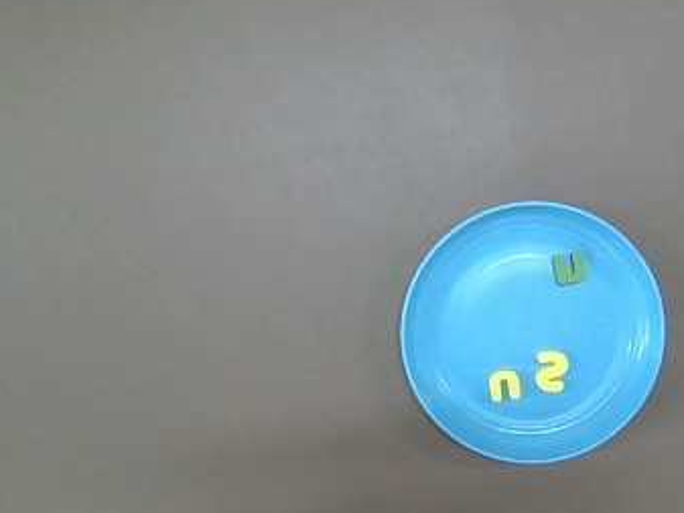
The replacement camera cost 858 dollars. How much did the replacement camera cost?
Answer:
858 dollars
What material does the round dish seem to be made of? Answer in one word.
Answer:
Plastic
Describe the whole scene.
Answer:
A round blue plate sits on a plain grey-brown surface, toward the lower right of the view. Three small letter-like pieces lie on it, one green and two yellow. The rest of the surface is empty.
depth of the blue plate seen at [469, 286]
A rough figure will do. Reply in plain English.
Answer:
About 59 cm.
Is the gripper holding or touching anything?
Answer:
No gripper is visible in the photo, and nothing appears to be held.
